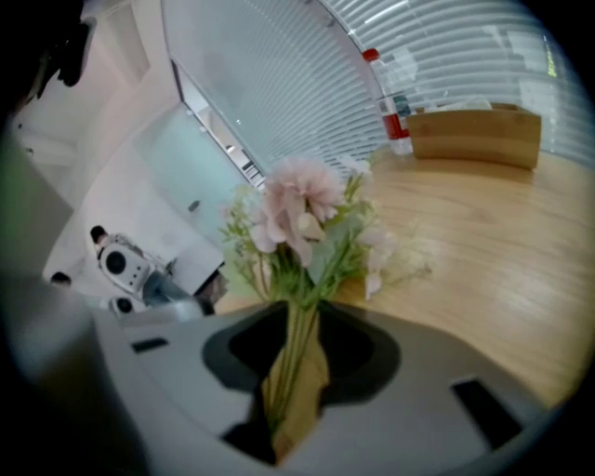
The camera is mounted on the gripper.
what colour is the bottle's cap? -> red
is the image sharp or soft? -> It's fairly soft and hazy, with dark corners from the wide-angle lens.
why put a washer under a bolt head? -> It spreads the clamping load and protects the surface underneath.
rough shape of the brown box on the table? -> rectangular, open-topped
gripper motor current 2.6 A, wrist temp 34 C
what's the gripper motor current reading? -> The gripper motor current is 2.6 A.
Compute the depth of the blooms seen at (298, 218) in camera coordinates. -> about 10 cm
